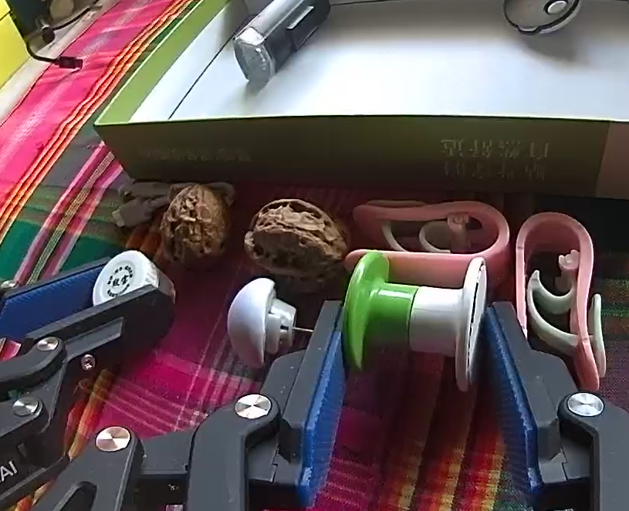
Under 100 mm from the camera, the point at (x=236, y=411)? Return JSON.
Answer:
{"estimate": true}
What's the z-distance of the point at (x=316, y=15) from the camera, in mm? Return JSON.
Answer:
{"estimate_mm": 233}
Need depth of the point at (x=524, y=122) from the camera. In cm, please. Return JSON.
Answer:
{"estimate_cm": 12.0}
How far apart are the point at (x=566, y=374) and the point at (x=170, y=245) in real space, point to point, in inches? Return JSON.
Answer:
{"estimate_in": 5.0}
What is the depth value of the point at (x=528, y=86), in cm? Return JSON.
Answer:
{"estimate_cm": 17.3}
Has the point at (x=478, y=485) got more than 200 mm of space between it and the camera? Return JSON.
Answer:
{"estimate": false}
